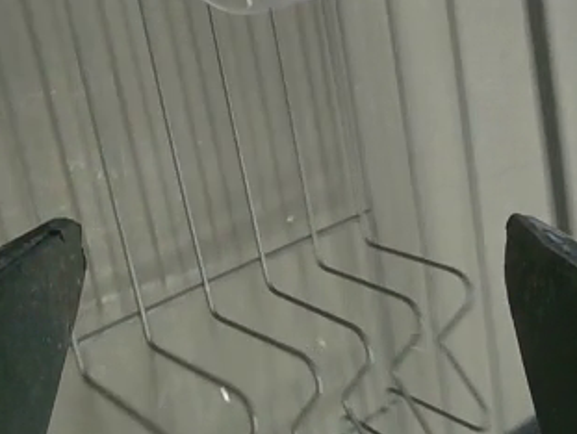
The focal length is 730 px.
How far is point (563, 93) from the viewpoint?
0.497m

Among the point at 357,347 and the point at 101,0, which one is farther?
the point at 357,347

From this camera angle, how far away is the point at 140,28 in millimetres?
300

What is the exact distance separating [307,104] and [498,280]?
0.200 meters

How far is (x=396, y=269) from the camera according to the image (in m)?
0.418

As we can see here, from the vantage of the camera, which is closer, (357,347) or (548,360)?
(548,360)

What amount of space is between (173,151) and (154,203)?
2.4 cm

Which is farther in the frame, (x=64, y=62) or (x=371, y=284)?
(x=371, y=284)

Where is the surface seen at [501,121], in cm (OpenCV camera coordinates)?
(13.6, -6.1, 46.0)

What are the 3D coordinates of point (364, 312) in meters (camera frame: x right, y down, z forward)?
(0.042, 0.052, 0.408)

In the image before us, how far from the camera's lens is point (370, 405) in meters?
0.421

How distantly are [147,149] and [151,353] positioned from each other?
9.1 centimetres

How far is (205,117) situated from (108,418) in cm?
13.7

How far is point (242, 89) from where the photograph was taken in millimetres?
336

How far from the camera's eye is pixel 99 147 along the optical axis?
29.8 centimetres

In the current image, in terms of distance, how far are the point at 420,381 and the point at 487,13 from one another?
0.743ft

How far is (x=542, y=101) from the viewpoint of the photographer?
1.588 ft

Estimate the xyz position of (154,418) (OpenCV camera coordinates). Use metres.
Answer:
(-0.060, 0.090, 0.335)

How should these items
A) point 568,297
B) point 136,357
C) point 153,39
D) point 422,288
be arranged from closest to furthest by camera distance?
1. point 568,297
2. point 153,39
3. point 136,357
4. point 422,288

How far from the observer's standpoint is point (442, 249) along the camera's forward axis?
0.440m

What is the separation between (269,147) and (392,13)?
108 mm

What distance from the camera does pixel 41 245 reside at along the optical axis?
0.128 meters

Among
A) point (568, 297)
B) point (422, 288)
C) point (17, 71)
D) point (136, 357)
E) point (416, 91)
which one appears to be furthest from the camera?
point (422, 288)
